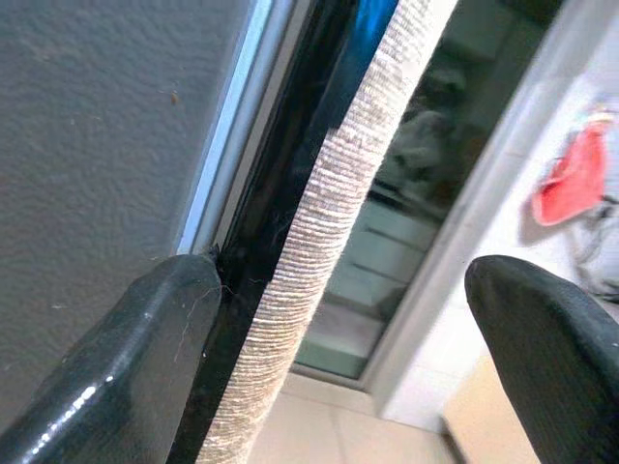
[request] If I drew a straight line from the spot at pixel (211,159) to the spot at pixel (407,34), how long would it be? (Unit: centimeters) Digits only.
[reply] 5.3
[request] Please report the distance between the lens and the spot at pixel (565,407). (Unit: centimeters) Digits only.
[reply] 6.5
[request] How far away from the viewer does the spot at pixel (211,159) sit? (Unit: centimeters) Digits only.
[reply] 9.6
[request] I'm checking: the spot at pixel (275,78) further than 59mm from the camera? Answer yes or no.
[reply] yes
